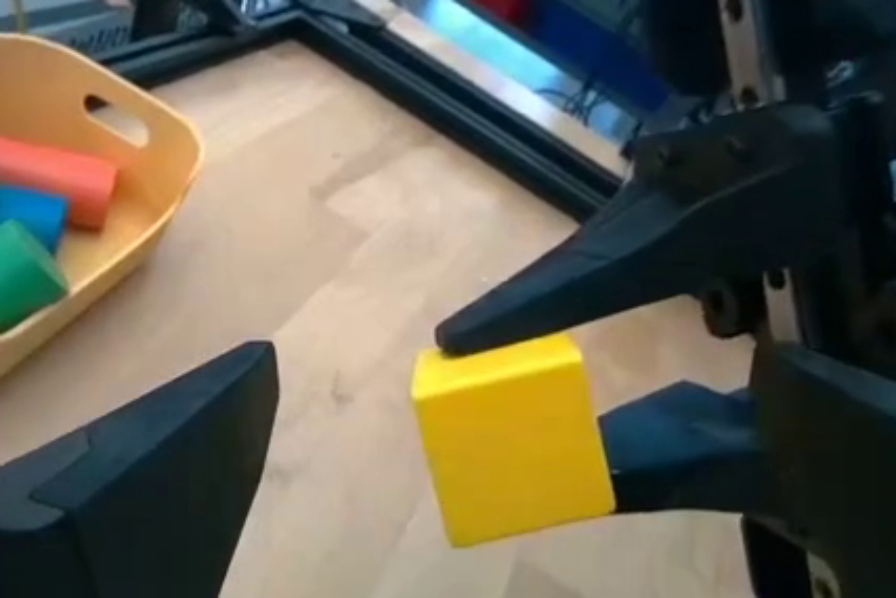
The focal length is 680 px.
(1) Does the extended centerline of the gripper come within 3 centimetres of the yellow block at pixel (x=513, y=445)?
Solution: yes
